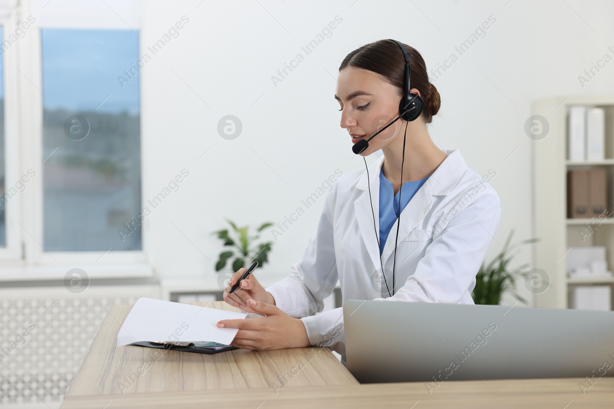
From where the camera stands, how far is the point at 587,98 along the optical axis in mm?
3090

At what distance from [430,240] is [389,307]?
0.49 m

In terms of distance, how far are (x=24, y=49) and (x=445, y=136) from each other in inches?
103

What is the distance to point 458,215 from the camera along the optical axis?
1262mm

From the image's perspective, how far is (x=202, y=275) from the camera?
3.12 m

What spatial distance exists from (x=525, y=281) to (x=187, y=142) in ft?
7.56

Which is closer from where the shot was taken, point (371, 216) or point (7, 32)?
point (371, 216)

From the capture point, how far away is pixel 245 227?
3.06m

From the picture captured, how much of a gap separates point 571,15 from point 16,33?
349cm

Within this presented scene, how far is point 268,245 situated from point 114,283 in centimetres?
96

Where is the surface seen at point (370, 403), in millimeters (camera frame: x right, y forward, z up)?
(91, 744, -284)

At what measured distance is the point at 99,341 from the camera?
1.05 metres

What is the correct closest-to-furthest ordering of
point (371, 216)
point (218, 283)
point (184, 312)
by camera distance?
point (184, 312), point (371, 216), point (218, 283)

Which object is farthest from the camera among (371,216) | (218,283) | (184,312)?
(218,283)

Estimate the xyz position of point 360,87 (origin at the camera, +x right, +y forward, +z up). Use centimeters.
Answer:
(14, 133, 30)

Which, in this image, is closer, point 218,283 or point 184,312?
point 184,312

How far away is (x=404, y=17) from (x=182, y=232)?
1905 millimetres

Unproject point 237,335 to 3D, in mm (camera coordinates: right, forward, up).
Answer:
(-134, 1004, -252)

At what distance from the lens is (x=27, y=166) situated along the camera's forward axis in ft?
10.3

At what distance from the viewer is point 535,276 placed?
3.34 metres

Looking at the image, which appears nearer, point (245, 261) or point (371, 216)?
point (371, 216)

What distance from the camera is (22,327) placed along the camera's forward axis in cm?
285

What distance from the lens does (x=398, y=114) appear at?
4.50ft
